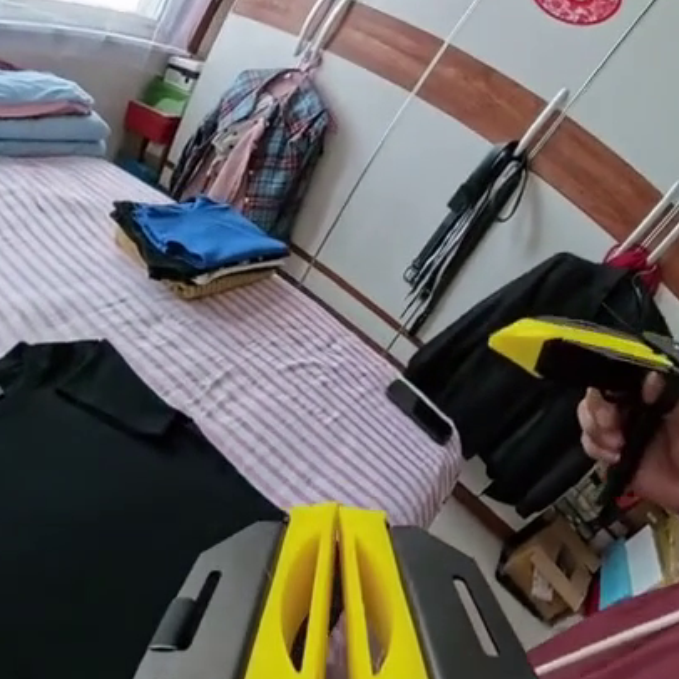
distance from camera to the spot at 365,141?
1.86 metres
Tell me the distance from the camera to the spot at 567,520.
1.97 metres
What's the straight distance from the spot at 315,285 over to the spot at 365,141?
0.64 metres
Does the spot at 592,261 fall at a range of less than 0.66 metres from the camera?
no
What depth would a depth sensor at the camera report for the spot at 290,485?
0.76 metres
